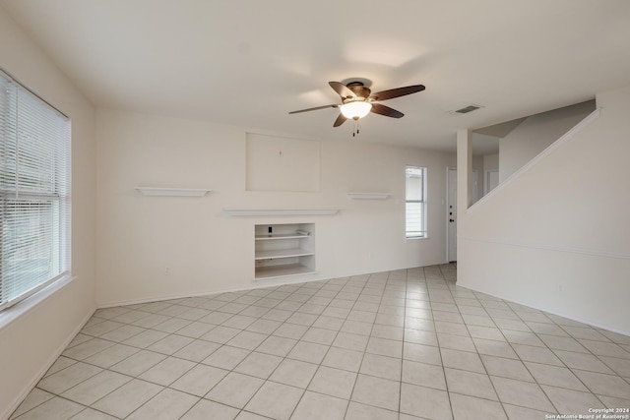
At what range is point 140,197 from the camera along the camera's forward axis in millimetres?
3760

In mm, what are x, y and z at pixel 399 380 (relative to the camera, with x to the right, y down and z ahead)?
(635, 1285, 2152)

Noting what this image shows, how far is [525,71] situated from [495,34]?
2.68 feet

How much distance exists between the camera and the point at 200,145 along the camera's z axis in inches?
160

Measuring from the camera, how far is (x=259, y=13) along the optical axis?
1788 millimetres

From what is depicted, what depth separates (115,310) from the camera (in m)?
3.53

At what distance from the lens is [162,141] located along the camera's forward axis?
152 inches

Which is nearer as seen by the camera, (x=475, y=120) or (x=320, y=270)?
(x=475, y=120)

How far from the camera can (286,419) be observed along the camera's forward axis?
176cm

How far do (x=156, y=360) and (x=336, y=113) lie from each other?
3.26 meters

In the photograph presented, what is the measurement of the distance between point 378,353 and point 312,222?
270 cm

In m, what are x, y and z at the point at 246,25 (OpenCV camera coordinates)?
(-0.46, -1.24, 1.90)

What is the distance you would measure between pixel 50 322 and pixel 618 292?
17.5 feet

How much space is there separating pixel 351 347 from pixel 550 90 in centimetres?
330

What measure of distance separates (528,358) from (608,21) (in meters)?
2.58

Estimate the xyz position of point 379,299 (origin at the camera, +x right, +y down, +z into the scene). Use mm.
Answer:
(906, 1259, 4008)

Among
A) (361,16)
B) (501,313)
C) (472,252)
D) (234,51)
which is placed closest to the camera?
(361,16)

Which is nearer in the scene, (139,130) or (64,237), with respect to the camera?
(64,237)

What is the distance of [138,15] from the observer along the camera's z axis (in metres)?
1.80

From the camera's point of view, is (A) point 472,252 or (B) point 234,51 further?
(A) point 472,252

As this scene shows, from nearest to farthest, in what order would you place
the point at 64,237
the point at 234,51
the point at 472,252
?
the point at 234,51 < the point at 64,237 < the point at 472,252

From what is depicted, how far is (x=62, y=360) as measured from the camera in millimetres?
2406

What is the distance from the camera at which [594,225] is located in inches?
123
